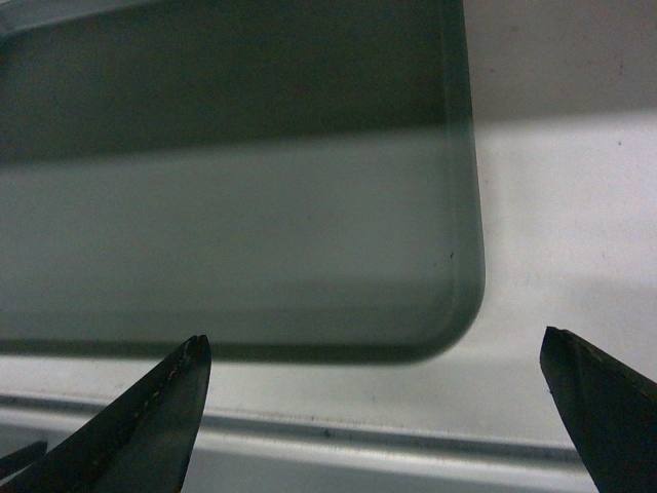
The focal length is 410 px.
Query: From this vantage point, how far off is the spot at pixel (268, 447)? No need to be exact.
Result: 17 centimetres
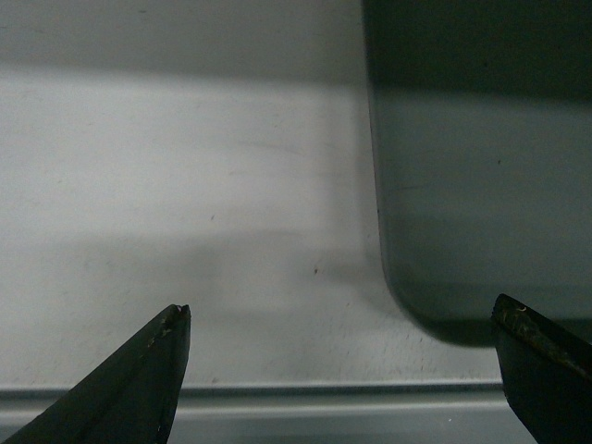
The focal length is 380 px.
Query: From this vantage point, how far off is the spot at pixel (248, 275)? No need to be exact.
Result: 14 centimetres
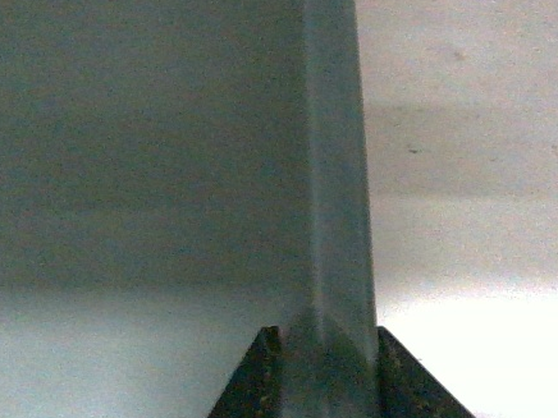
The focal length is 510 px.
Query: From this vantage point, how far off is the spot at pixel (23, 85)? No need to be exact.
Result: 12 centimetres
